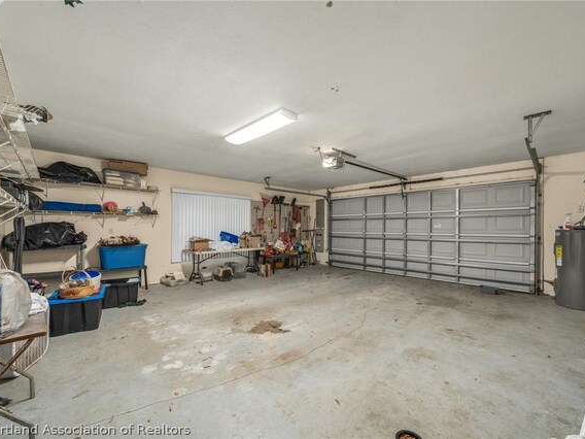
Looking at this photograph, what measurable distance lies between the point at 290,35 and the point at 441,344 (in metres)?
3.16

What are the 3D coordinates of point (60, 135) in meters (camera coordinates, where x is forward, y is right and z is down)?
(3.63, -3.29, -1.19)

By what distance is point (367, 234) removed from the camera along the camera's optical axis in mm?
7195

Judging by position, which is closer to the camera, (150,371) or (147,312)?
(150,371)

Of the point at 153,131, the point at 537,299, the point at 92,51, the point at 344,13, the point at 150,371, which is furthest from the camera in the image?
the point at 537,299

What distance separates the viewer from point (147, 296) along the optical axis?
178 inches

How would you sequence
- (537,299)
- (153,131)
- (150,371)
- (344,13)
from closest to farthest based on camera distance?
(344,13) < (150,371) < (153,131) < (537,299)

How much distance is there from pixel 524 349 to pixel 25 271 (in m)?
6.99

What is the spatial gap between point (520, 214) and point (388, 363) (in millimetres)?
4572

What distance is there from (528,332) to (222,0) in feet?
14.4

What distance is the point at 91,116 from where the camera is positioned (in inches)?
116

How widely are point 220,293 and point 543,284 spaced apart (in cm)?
611

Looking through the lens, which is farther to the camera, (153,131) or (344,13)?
(153,131)

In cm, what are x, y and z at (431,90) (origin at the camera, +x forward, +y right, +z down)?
(222, 127, -118)

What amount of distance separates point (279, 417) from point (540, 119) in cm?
391

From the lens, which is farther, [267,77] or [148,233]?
[148,233]

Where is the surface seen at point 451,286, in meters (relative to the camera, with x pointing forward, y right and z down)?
(5.21, 3.45, 1.46)

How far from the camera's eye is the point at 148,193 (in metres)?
5.39

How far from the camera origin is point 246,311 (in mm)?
3671

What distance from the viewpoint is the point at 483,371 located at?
210 cm

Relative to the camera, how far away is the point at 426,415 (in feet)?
5.32

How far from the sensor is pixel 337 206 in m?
8.05

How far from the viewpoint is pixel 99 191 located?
4821 millimetres
